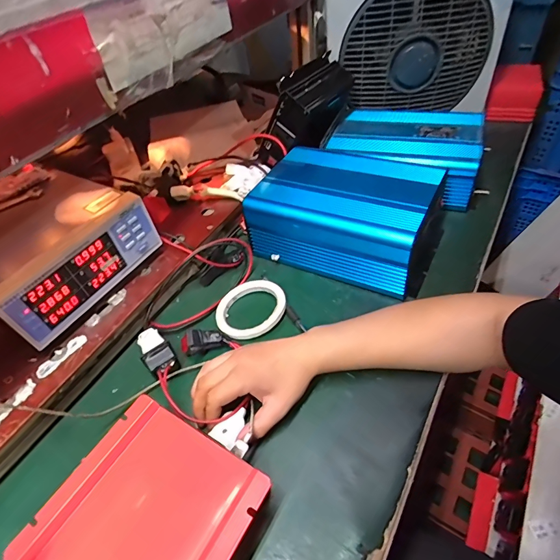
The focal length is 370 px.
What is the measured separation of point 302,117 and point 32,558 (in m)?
0.61

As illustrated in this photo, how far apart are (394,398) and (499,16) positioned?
607 millimetres

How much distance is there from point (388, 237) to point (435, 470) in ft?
2.53

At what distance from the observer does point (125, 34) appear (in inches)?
14.08

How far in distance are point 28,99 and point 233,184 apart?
0.35 meters

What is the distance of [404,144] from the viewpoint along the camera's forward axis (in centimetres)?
62.2

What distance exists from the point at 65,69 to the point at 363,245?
36.6 cm

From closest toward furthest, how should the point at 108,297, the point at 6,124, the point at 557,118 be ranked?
the point at 6,124, the point at 108,297, the point at 557,118

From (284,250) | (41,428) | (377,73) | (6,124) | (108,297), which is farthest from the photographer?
(377,73)

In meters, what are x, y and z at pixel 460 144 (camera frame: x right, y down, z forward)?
(0.288, -0.216, 0.588)

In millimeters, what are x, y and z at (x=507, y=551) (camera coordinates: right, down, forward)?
(407, 487, 661)

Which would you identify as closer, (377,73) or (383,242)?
(383,242)

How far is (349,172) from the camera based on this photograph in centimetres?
55.8

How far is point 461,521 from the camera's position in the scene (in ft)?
2.86

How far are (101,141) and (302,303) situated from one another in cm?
61.3

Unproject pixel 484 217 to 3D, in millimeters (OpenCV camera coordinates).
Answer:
(352, -108, 634)

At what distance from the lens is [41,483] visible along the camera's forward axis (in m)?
0.43

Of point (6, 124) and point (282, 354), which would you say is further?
point (282, 354)

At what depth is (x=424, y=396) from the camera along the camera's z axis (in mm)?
426

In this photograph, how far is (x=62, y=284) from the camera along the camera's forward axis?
1.446ft

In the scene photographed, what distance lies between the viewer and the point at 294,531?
35.6 centimetres

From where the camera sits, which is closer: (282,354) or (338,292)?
(282,354)

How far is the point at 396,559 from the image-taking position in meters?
0.53
